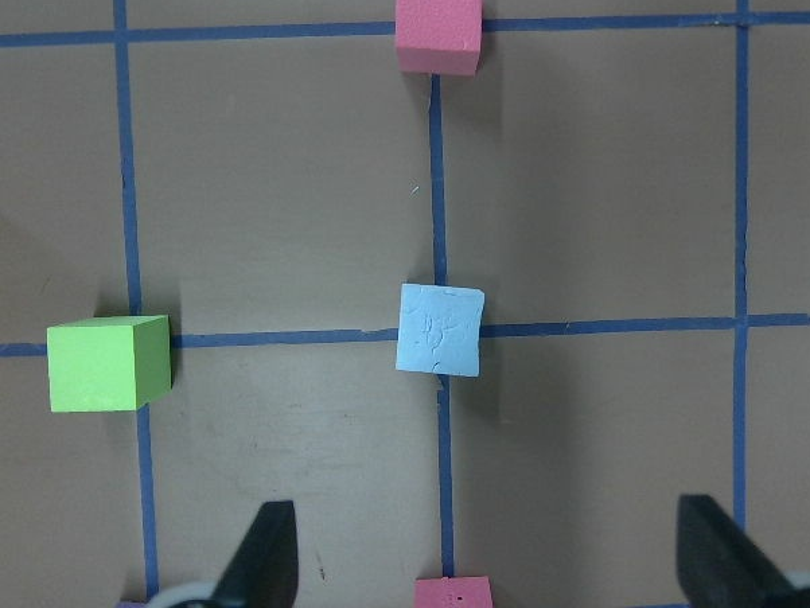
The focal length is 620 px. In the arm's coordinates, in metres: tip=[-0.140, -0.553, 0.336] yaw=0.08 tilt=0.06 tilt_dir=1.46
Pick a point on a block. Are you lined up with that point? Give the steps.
Block: at (437, 10)
Where the gripper would land: (447, 345)
Offset right in the image ≈ -0.005 m
Offset up in the image ≈ 0.241 m
Image right, in the arm's axes = (cos(yaw), sin(yaw)) = (cos(0.08), sin(0.08)) = (0.997, 0.080)
Image up, in the arm's axes = (-sin(yaw), cos(yaw)) = (-0.080, 0.997)
Move = offset right · image right + offset up · image up = -0.005 · (0.997, 0.080) + 0.241 · (-0.080, 0.997) = (-0.024, 0.240) m
New position = tip + move = (-0.140, -0.553) + (-0.024, 0.240) = (-0.164, -0.313) m
Length of the move = √((-0.024)² + 0.240²) = 0.241 m
Lined up (within 0.02 m)? 0.241 ≥ 0.02, so no
